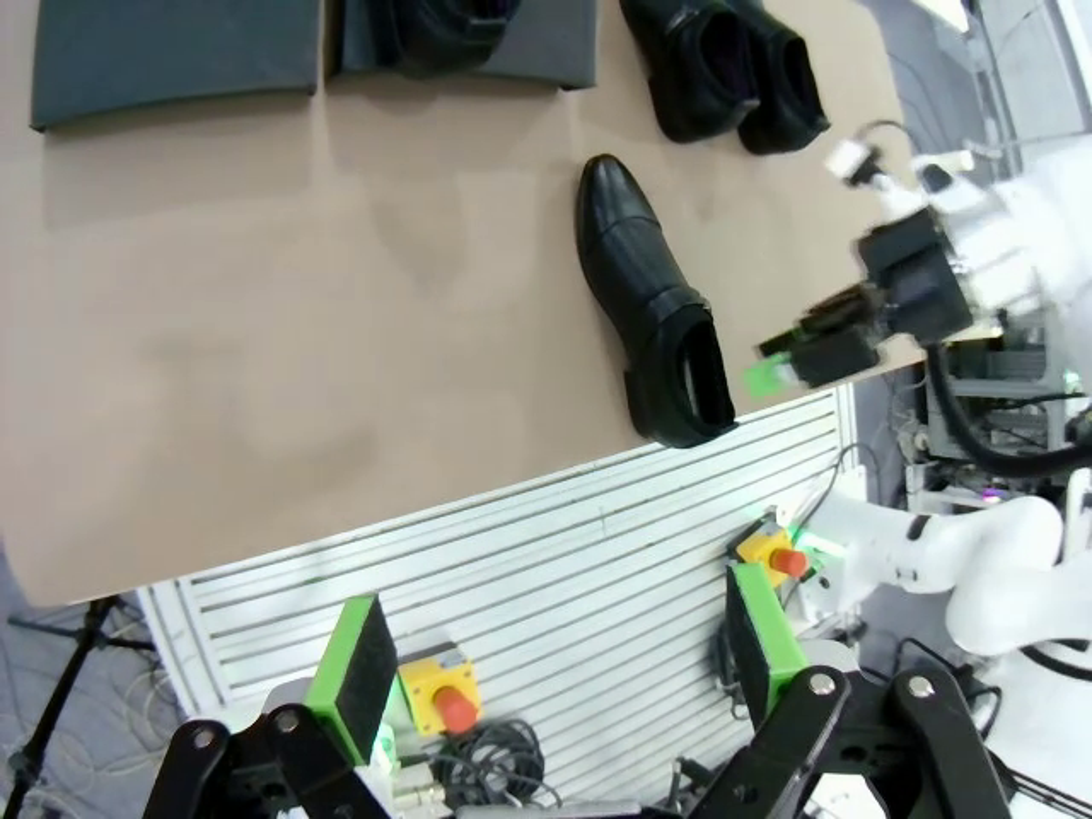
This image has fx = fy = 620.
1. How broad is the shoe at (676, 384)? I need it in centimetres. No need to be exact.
8 cm
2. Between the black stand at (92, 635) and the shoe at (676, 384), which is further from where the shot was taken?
the black stand
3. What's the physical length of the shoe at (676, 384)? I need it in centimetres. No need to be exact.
27 cm
